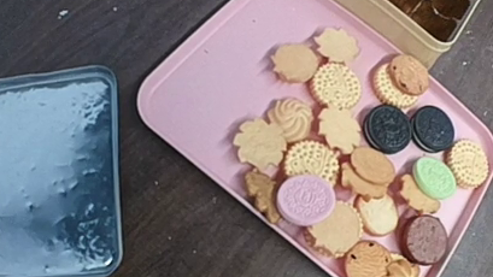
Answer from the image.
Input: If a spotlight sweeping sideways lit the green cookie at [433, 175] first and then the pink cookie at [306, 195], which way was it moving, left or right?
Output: left
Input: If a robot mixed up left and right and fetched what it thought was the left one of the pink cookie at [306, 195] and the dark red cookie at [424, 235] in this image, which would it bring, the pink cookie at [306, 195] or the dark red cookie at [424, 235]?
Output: the dark red cookie
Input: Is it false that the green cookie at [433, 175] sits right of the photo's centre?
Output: no
